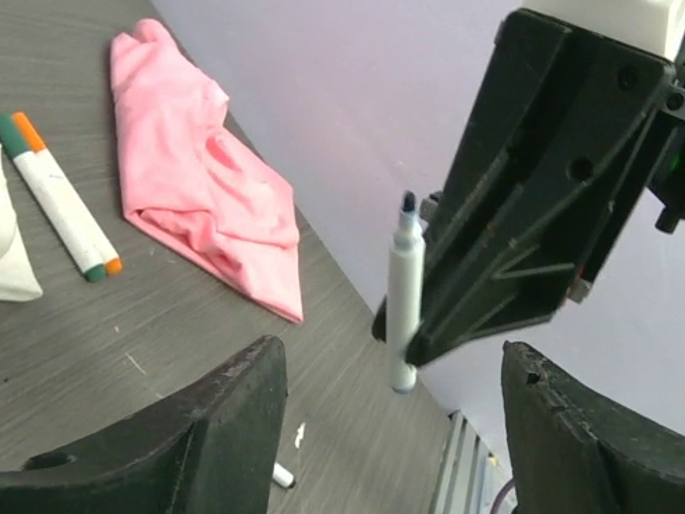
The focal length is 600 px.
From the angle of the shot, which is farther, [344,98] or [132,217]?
[344,98]

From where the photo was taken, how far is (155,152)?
49.4 cm

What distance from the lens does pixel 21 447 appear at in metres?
0.294

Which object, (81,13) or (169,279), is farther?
(81,13)

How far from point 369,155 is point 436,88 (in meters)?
0.109

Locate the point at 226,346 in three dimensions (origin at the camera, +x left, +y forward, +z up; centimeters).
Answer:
(8.7, 46.5, -6.8)

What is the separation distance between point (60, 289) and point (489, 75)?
0.284 m

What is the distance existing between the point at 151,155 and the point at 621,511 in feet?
1.557

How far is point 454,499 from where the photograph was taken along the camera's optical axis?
61.4 centimetres

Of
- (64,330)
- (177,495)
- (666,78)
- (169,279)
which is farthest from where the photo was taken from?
(169,279)

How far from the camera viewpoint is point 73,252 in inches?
15.43

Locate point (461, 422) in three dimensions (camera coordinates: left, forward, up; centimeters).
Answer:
(-15.2, 74.9, -21.1)

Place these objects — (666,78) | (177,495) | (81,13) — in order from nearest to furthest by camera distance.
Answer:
(177,495) < (666,78) < (81,13)

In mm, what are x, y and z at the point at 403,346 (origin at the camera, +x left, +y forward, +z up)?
(-19, 181, -27)

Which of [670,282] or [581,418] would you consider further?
[670,282]

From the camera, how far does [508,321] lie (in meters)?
0.214

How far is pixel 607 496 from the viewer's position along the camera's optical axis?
7.0cm

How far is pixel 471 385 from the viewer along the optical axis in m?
0.758

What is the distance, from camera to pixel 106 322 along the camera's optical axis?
15.07 inches

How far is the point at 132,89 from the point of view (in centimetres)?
52.9

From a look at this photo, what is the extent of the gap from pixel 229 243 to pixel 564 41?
1.206 ft

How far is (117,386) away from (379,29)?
0.503 metres

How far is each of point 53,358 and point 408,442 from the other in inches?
14.99
